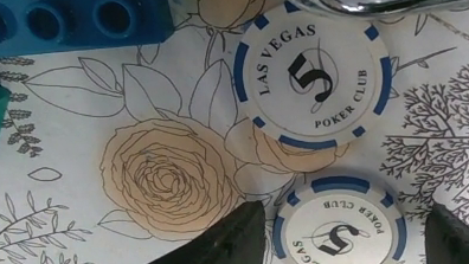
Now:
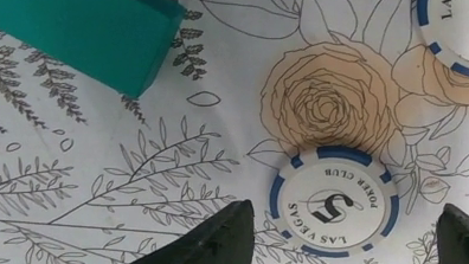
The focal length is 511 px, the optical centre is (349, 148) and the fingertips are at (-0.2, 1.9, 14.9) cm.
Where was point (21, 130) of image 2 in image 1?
out of view
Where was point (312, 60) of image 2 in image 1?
[144, 136]
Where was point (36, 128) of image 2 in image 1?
out of view
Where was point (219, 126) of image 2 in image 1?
[65, 198]
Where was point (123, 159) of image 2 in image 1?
out of view
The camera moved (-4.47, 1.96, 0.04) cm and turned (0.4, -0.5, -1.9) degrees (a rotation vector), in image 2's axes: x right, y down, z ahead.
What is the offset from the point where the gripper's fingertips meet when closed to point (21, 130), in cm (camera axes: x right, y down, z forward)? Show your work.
Same point in image 1: out of view, so can't triangulate
Estimated depth ~ 15.1 cm
Right of the camera = (x - centre x) * depth / focal length = (21 - 349) * 15.1 / 511 = -9.7 cm
Down from the camera = (y - centre y) * depth / focal length = (130 - 148) * 15.1 / 511 = -0.5 cm
Offset = (right, down, depth) - fingertips = (-9.7, -0.5, 15.1) - (-0.2, 1.9, 14.9) = (-9.5, -2.4, 0.2) cm
Would the fingertips close on that exact spot? no
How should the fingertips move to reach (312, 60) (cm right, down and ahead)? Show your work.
Same point in image 1: (144, 136)
Lens distortion: small
With the camera's turn undone = (144, 136) rotated by (-0.4, 0.5, 1.9) degrees = (150, 133)
Parallax in x = 150 - 312 = -162 px
Pixels from centre = 150 - 349 = -199 px
Depth = (focal length * move right - pixels from centre * move ahead) / parallax = (511 * (-4.47) - (-199) * 0.04) / (-162) = (-2284.17 - (-7.96)) / (-162) = -2276.21 / (-162) = 14.1 cm
Right of the camera = (x - centre x) * depth / focal length = (312 - 349) * 14.1 / 511 = -1.0 cm
Down from the camera = (y - centre y) * depth / focal length = (60 - 148) * 14.1 / 511 = -2.4 cm
Offset = (right, down, depth) - fingertips = (-1.0, -2.4, 14.1) - (-0.2, 1.9, 14.9) = (-0.8, -4.3, -0.8) cm
Would the fingertips close on that exact spot? no
